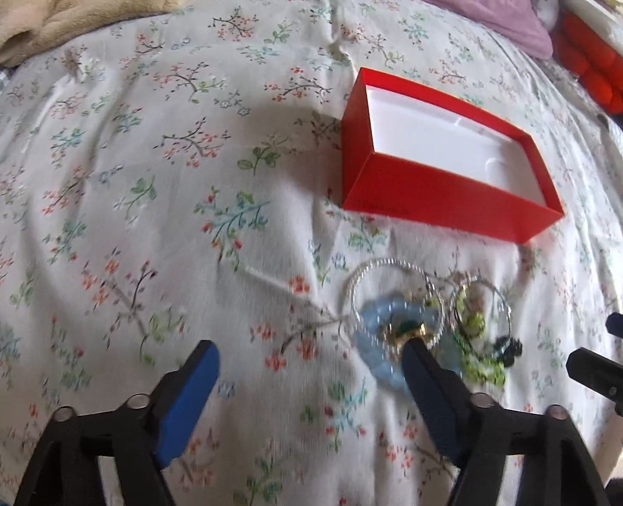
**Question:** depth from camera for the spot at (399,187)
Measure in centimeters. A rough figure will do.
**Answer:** It's about 17 cm away.

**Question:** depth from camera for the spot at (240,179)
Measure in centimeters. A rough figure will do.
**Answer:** It's about 19 cm away.

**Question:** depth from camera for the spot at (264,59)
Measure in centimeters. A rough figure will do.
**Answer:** It's about 24 cm away.

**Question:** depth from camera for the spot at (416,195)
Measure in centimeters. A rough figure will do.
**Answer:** It's about 18 cm away.

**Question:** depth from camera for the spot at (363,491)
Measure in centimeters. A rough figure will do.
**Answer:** It's about 14 cm away.

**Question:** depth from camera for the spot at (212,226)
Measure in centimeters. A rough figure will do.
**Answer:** It's about 18 cm away.

